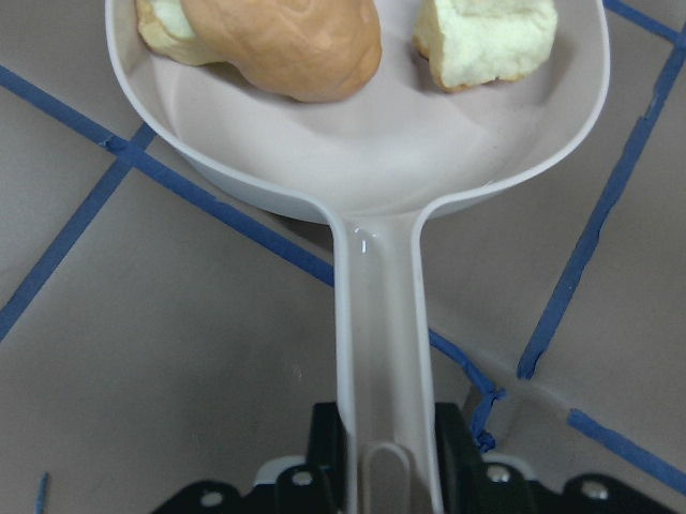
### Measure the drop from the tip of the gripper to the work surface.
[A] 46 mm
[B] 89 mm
[B]

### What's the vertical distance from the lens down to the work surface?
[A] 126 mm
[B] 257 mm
[B]

